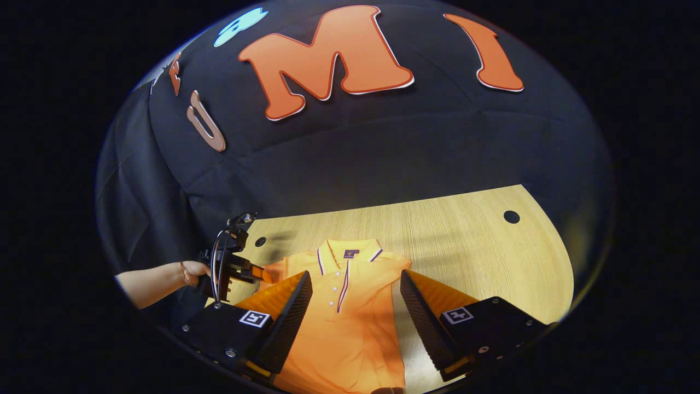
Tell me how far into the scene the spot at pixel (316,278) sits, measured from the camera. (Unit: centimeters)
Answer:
Approx. 39.0 cm.
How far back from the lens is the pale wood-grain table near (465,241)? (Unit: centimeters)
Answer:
Approx. 34.9 cm.
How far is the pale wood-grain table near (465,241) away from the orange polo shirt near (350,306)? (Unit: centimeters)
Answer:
Approx. 31.2 cm.
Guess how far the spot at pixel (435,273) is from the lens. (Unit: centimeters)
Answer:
Approx. 31.2 cm.
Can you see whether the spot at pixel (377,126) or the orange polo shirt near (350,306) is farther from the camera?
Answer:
The spot at pixel (377,126).
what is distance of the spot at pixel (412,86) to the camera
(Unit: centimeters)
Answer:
Approx. 26.8 cm.
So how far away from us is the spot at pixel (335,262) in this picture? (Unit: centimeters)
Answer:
Approx. 41.4 cm.
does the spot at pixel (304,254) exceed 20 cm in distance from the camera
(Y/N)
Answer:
Y.
